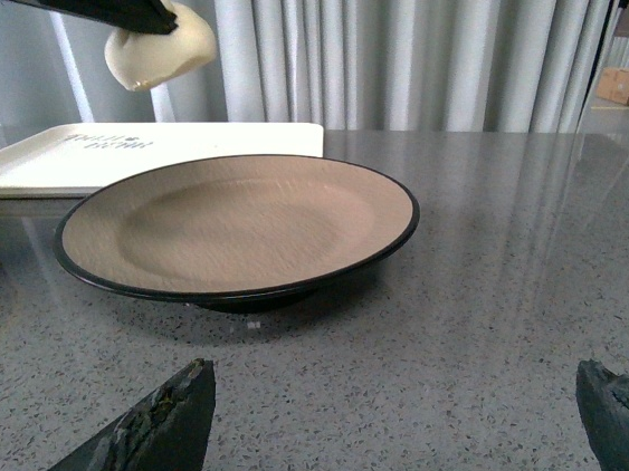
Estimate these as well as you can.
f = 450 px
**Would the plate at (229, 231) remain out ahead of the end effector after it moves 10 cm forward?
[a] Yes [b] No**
a

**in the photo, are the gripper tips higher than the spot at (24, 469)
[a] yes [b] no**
a

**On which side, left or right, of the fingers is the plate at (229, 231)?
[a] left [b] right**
a

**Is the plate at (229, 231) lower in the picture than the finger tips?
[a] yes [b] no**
b

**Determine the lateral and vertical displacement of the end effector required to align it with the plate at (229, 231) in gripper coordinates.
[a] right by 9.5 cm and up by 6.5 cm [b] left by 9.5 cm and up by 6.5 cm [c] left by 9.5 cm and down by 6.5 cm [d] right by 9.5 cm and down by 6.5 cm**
c

